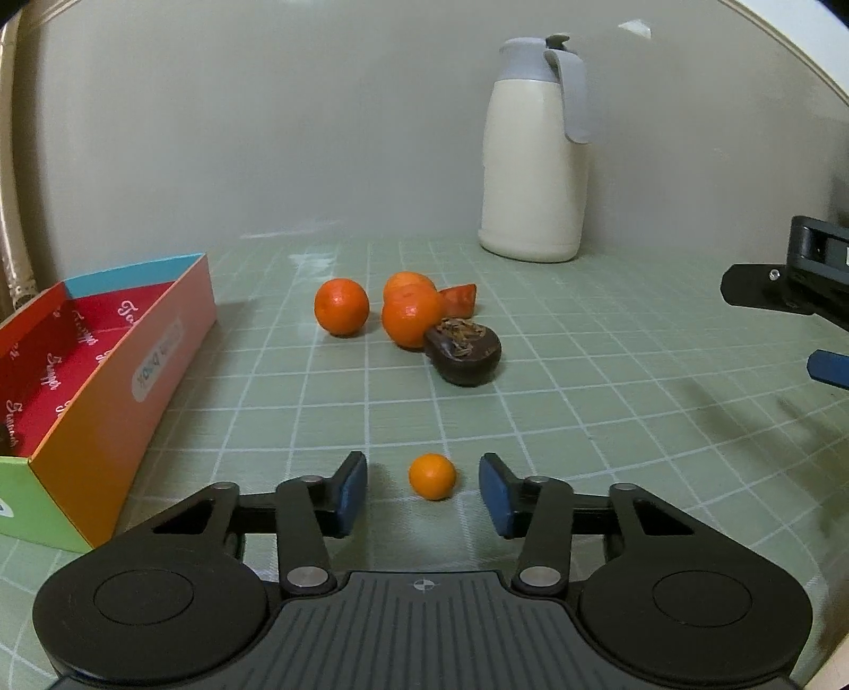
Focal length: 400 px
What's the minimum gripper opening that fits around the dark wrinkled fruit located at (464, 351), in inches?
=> ~1.8 inches.
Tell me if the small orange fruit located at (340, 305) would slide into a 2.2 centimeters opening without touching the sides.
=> Nope.
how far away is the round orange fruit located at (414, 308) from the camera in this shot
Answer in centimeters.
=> ~24.3 centimeters.
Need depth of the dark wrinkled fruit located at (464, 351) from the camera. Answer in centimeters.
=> ~21.6 centimeters.
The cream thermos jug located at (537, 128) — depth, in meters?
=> ~0.345 meters.
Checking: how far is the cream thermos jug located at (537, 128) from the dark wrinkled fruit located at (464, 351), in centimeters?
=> ~28.6 centimeters.
